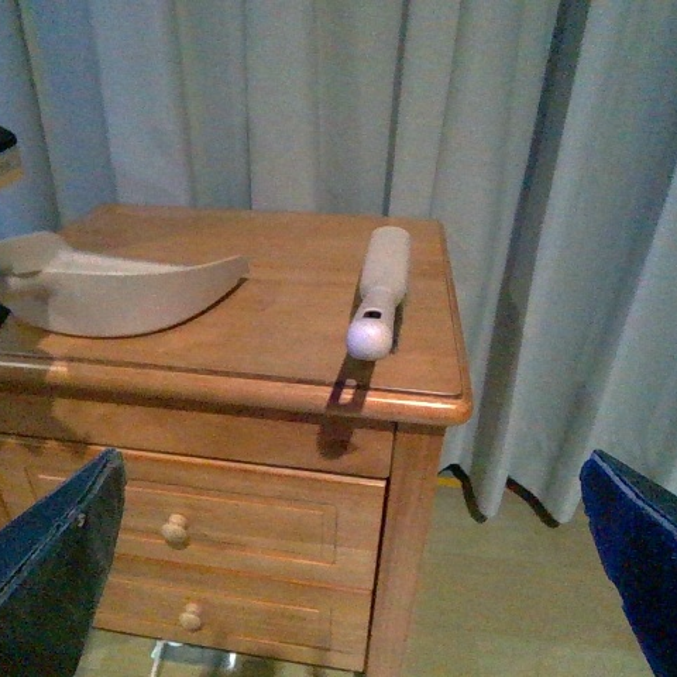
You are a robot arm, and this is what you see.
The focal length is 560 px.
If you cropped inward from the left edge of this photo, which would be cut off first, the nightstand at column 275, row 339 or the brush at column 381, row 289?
The nightstand

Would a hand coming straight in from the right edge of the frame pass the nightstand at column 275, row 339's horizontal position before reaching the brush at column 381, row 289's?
No

